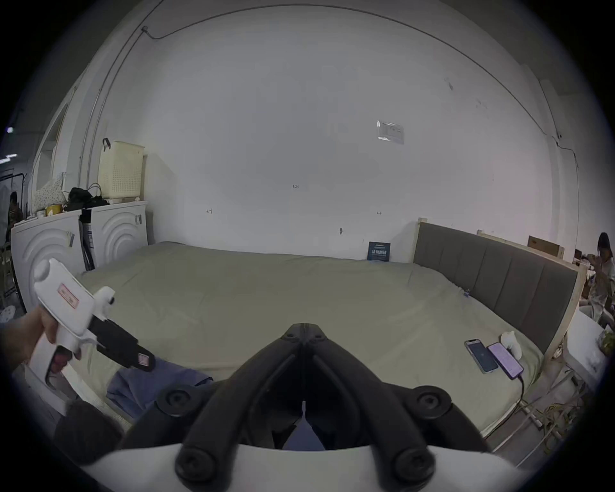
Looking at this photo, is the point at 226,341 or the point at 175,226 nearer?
the point at 226,341

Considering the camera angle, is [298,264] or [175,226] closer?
[298,264]

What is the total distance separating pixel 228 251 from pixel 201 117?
1.118m

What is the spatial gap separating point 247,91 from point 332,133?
757 mm

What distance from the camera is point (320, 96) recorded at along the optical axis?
104.1 centimetres

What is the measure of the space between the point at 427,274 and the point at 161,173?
82.90 inches

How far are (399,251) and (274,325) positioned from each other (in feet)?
3.811

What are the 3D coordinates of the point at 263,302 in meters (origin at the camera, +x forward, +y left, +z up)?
(0.597, 0.152, -0.195)

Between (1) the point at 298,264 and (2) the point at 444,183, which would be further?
(2) the point at 444,183

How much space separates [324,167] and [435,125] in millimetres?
1088

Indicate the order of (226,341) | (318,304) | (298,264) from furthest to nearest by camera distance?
(298,264), (318,304), (226,341)

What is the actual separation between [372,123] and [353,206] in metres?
0.656

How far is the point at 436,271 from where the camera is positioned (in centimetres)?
91.3

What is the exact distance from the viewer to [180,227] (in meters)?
1.248

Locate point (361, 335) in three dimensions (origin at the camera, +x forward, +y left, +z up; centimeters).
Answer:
(46.7, -15.3, -25.4)

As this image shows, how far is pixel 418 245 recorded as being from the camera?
116.1 cm

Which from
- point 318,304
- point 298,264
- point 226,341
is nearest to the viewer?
point 226,341

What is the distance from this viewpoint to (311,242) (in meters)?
1.280

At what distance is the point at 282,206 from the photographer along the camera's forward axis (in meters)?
1.224

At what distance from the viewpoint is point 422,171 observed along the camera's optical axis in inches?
45.77

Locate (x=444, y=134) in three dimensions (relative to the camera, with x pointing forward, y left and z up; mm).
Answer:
(1077, -1176, 965)

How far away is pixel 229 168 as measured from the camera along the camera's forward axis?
1160 mm

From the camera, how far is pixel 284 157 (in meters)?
1.151
